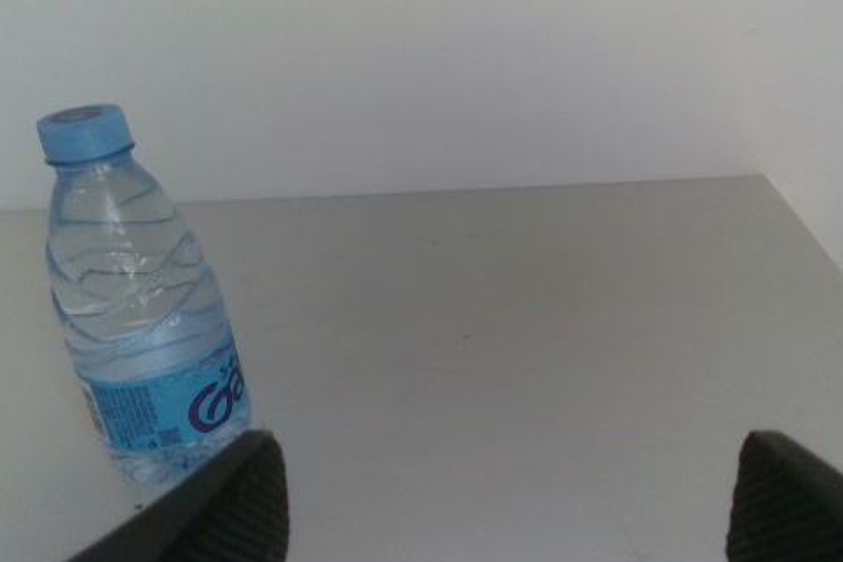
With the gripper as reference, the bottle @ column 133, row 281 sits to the left.
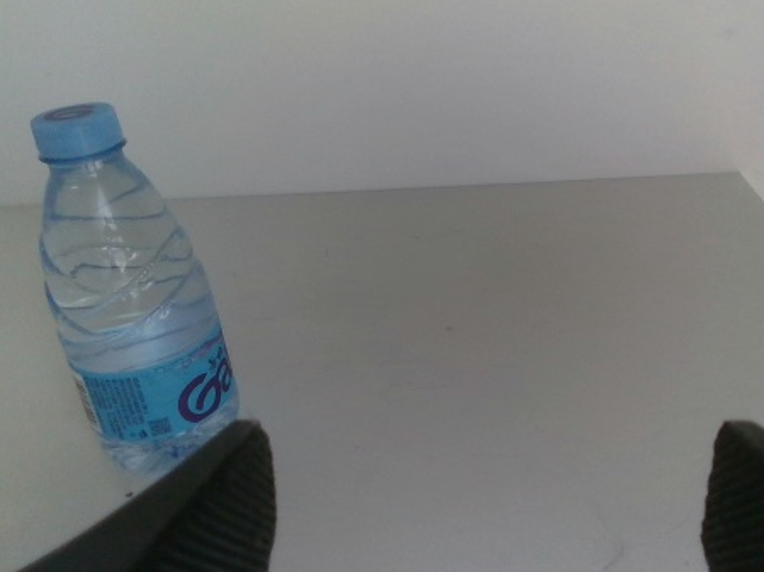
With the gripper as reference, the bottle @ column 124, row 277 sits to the left.
